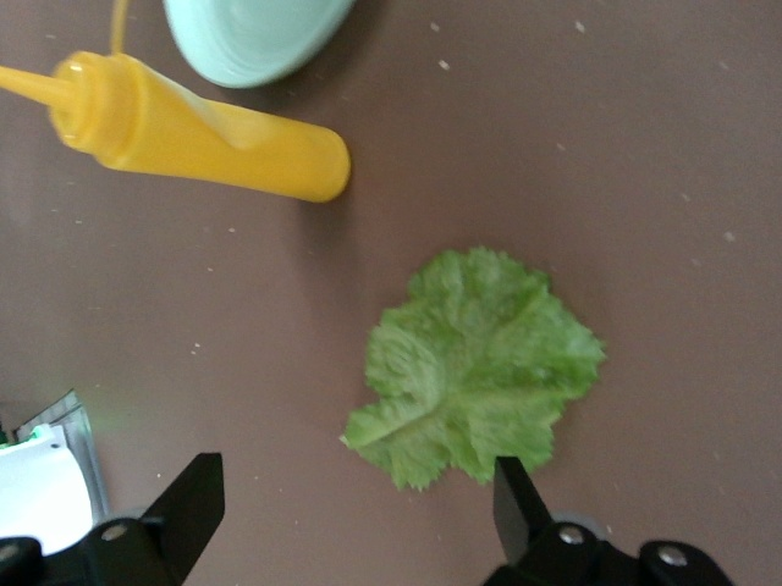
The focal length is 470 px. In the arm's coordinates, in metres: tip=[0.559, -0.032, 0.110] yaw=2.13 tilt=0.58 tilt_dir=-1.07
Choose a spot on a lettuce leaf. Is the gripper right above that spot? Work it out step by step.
Lettuce leaf: at (477, 365)
Spot straight below the gripper: (478, 393)
Offset right in the image ≈ -0.002 m
Offset up in the image ≈ 0.014 m
Image right, in the arm's axes = (cos(yaw), sin(yaw)) = (cos(2.13), sin(2.13)) = (-0.531, 0.848)
Image up, in the arm's axes = (-sin(yaw), cos(yaw)) = (-0.848, -0.531)
Move = offset right × image right + offset up × image up = -0.002 × (-0.531, 0.848) + 0.014 × (-0.848, -0.531) = (-0.011, -0.009) m
Goal = tip + move = (0.559, -0.032) + (-0.011, -0.009) = (0.548, -0.041) m
Length of the move = √((-0.011)² + (-0.009)²) = 0.014 m
Lined up (within 0.02 m)? 0.014 < 0.02, so yes
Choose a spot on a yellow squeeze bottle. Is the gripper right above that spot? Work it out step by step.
Yellow squeeze bottle: at (115, 110)
Spot straight below the gripper: (478, 393)
Offset right in the image ≈ -0.098 m
Offset up in the image ≈ 0.131 m
Image right, in the arm's axes = (cos(yaw), sin(yaw)) = (cos(2.13), sin(2.13)) = (-0.531, 0.848)
Image up, in the arm's axes = (-sin(yaw), cos(yaw)) = (-0.848, -0.531)
Move = offset right × image right + offset up × image up = -0.098 × (-0.531, 0.848) + 0.131 × (-0.848, -0.531) = (-0.059, -0.153) m
Goal = tip + move = (0.559, -0.032) + (-0.059, -0.153) = (0.500, -0.185) m
Length of the move = √((-0.059)² + (-0.153)²) = 0.164 m
Lined up (within 0.02 m)? 0.164 ≥ 0.02, so no
